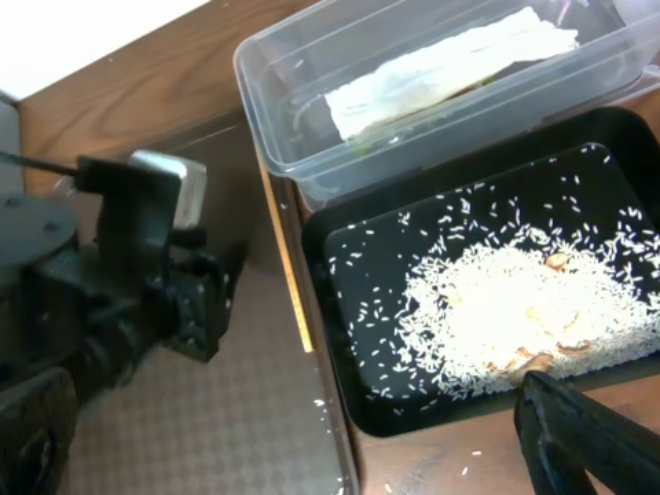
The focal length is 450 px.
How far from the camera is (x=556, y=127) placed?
367 millimetres

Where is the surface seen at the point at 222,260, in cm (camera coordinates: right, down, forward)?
(-7.2, 0.9, 29.1)

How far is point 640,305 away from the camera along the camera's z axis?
1.128ft

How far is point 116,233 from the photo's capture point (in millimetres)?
252

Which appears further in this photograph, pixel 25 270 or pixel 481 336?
pixel 481 336

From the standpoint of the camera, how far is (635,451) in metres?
0.07

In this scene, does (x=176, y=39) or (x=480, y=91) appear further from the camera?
(x=176, y=39)

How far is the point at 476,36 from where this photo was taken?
0.41m

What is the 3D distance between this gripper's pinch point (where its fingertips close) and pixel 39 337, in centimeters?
14.0

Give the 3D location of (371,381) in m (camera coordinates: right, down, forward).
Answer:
(0.034, 0.111, 0.375)

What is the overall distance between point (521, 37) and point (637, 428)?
404mm

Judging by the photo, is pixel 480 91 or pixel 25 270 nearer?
pixel 25 270

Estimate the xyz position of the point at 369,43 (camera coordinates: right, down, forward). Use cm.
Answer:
(3.5, -18.7, 41.2)

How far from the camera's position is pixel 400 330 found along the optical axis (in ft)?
1.24

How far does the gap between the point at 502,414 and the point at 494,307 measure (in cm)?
8.1

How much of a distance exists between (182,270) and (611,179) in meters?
0.34

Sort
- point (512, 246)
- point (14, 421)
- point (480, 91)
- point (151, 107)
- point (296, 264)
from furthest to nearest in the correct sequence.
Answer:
point (151, 107)
point (296, 264)
point (512, 246)
point (480, 91)
point (14, 421)

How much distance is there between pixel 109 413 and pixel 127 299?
255 mm

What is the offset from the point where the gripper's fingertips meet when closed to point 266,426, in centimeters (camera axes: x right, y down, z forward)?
(-4.8, 12.3, 29.2)

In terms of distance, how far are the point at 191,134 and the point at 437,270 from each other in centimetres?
29.7

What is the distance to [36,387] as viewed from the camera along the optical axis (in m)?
0.08

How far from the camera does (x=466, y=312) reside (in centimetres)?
37.1

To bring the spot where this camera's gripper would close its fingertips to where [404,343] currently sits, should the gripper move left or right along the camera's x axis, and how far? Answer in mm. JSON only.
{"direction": "right", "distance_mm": 70}

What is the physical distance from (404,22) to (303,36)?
3.83 inches

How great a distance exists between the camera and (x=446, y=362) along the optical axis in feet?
1.20

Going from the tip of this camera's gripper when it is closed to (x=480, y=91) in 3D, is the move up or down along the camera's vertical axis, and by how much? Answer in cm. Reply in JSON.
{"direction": "up", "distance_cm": 14.0}

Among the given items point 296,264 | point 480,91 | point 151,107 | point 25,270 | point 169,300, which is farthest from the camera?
point 151,107
